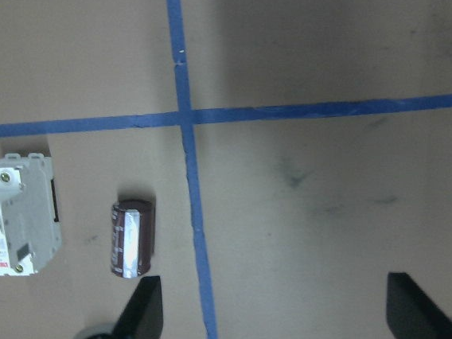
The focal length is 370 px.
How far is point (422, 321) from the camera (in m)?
0.115
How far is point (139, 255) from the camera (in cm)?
27.0
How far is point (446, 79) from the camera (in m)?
0.275
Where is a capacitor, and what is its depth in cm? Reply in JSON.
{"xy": [133, 216], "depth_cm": 26.3}
